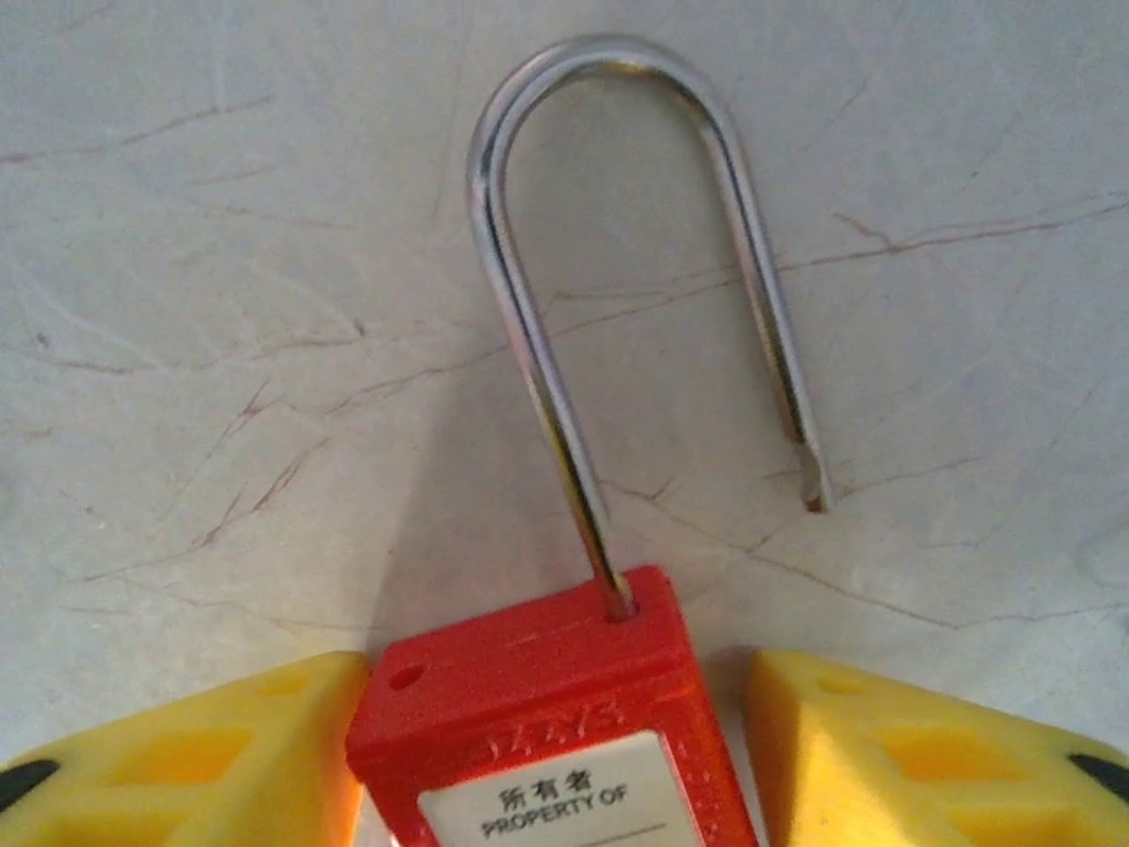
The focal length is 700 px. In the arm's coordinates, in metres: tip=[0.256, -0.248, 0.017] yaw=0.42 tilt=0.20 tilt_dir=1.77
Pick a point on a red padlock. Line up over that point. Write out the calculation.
Red padlock: pixel (551, 722)
Where the gripper would land: (560, 687)
Offset right in the picture ≈ -0.002 m
Offset up in the picture ≈ 0.010 m (measured parallel to the ground, though from here the point appears below the landing spot)
Picture right, in the arm's axes = (cos(yaw), sin(yaw)) = (cos(0.42), sin(0.42)) = (0.913, 0.408)
Picture up, in the arm's axes = (-sin(yaw), cos(yaw)) = (-0.408, 0.913)
Move = offset right × picture right + offset up × picture up = -0.002 × (0.913, 0.408) + 0.010 × (-0.408, 0.913) = (-0.006, 0.008) m
Goal = tip + move = (0.256, -0.248) + (-0.006, 0.008) = (0.250, -0.240) m
Distance to move = √((-0.006)² + 0.008²) = 0.010 m
Already lined up (within 0.02 m)? 0.010 < 0.02, so yes
